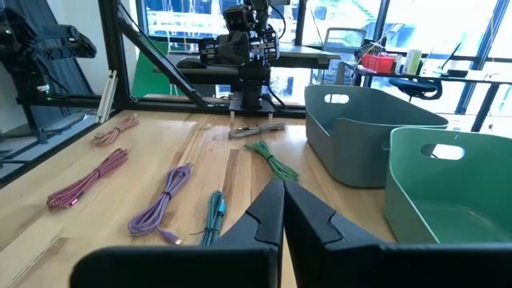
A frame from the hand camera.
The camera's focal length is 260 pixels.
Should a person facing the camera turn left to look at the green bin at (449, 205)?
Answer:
yes
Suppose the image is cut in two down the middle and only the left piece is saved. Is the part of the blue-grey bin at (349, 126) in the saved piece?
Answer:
no
